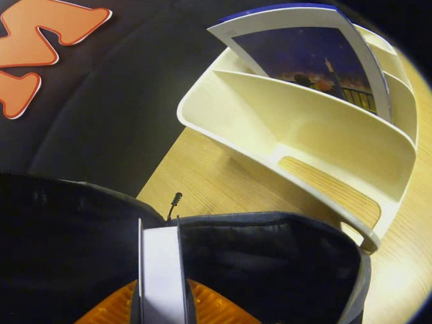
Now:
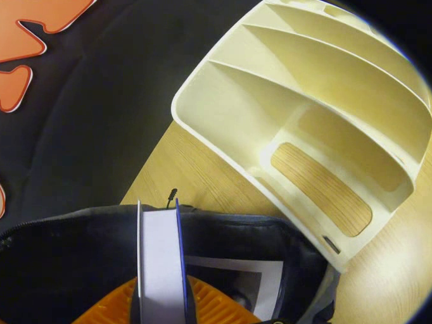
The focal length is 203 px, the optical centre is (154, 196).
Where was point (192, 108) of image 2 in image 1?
[199, 111]
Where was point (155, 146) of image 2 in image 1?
[153, 171]
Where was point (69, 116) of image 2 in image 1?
[70, 131]
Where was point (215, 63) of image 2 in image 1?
[219, 72]
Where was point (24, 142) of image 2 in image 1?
[21, 153]
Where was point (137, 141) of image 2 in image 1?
[135, 164]
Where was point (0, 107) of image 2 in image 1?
[4, 113]
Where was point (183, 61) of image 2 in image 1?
[185, 86]
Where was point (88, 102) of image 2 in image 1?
[90, 118]
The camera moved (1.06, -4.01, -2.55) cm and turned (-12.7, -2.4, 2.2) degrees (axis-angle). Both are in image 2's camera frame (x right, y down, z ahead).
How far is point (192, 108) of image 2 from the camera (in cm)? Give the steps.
In image 1: (199, 111)
Lens distortion: too large to triangulate
Estimated depth ≈ 20.1 cm
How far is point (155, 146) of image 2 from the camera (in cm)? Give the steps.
In image 1: (153, 171)
Lens distortion: too large to triangulate
Estimated depth ≈ 54.5 cm
